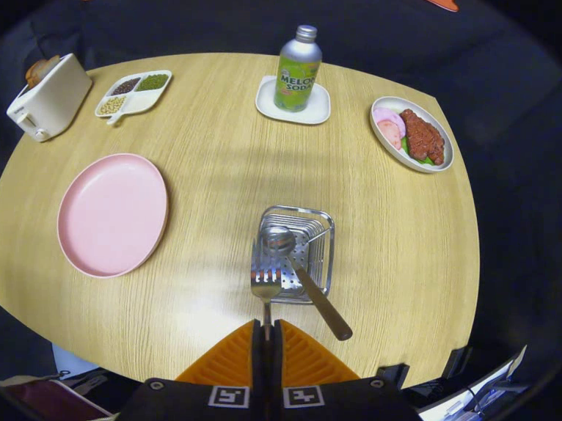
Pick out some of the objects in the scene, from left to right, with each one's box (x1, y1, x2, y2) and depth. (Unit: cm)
- pink plate: [57, 153, 168, 278]; 30.5 cm
- white divided dish: [95, 70, 172, 125]; 35.4 cm
- white divided dish: [255, 76, 331, 125]; 37.6 cm
- green soda bottle: [274, 25, 322, 112]; 24.4 cm
- brown fried meat: [401, 109, 444, 165]; 34.0 cm

